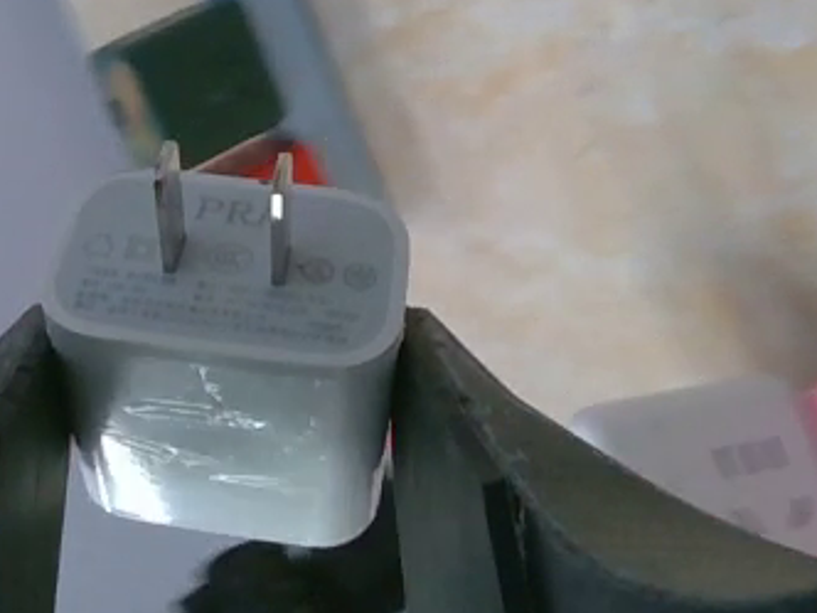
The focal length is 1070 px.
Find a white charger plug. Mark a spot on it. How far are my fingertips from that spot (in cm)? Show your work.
Where the fingertips would meet: pixel (240, 314), depth ≈ 14.9 cm
White charger plug: pixel (227, 281), depth ≈ 12.2 cm
Ahead = object depth - fingertip depth = 12.2 - 14.9 = -2.7 cm
Right of the fingertips ≈ -0.1 cm
Down from the fingertips ≈ -0.7 cm
Total distance = sqrt(ahead^2 + right^2 + down^2) = sqrt((-2.7)^2 + (-0.1)^2 + (-0.7)^2) = 2.8 cm
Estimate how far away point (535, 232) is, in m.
0.388
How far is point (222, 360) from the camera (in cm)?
11.7
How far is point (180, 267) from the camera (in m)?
0.123
